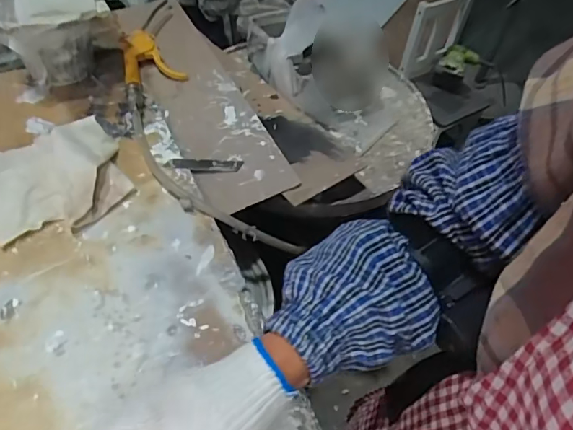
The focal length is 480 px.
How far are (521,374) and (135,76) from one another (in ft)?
2.233

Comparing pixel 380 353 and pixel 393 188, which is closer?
pixel 380 353

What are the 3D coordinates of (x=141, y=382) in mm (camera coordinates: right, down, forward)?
(-137, 159, 450)

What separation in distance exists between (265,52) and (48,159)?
1.181 ft

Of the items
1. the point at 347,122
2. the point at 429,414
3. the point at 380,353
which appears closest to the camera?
the point at 380,353

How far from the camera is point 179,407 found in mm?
276

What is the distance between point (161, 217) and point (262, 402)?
1.084ft

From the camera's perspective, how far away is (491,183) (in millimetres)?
298

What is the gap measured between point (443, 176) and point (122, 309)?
0.347m

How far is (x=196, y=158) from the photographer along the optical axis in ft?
2.070

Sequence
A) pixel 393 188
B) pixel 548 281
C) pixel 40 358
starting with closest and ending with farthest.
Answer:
1. pixel 548 281
2. pixel 40 358
3. pixel 393 188

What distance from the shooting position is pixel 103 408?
0.433 metres

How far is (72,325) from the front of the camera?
48.3 centimetres

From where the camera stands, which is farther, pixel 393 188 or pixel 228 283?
pixel 393 188

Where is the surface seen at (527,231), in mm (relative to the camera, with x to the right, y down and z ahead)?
(147, 10, 289)

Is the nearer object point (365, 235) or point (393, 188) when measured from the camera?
point (365, 235)

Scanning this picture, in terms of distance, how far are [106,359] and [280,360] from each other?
0.241m

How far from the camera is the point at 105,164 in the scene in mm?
587

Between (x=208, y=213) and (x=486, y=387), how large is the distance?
0.395 m

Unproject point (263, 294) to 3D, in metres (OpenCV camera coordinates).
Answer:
(-0.032, 0.114, 0.677)

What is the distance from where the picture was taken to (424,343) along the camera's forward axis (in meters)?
0.324

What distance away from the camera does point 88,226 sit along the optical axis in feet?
1.797

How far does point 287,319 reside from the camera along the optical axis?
31.4 cm
